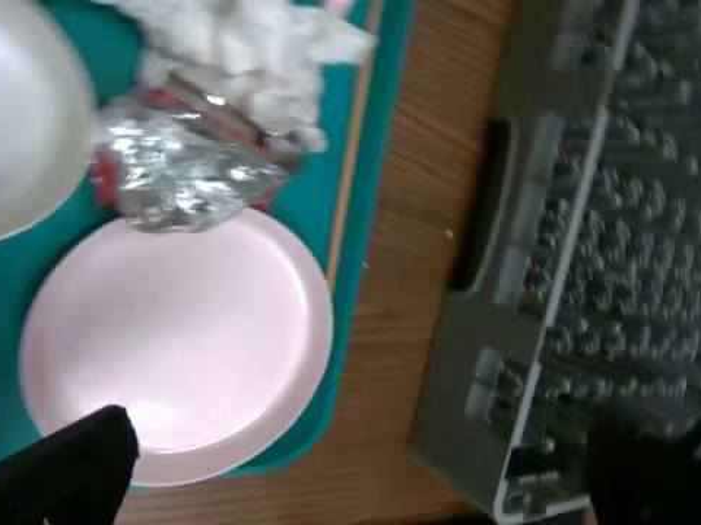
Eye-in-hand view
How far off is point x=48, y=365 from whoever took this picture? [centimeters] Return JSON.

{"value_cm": 26.8}

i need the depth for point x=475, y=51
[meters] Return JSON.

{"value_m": 0.389}

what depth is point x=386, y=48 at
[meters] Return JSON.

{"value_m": 0.335}

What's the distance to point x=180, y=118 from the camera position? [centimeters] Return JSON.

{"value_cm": 22.5}

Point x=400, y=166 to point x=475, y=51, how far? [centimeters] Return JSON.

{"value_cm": 11.8}

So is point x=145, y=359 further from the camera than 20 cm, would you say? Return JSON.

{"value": true}

